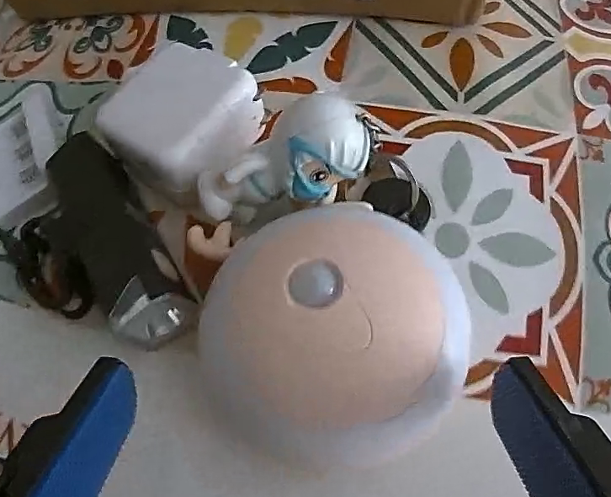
Would you say pixel (262,52) is behind pixel (444,321), depth-wise, from the camera's view? Reply YES or NO. YES
How far away does pixel (494,352) sit from the point where this was shot? 0.145 m
Pixel (336,272) is less than 0.2 m from camera, true? Reply YES or NO. YES
What is the distance between the camera and pixel (411,146)? 0.176 m
Work out how far pixel (14,472) is from the camera's viewpoint. 0.071 m
Find the depth of pixel (59,362). 0.157 m
How far is pixel (411,146) to pixel (494,352)? 0.076 m
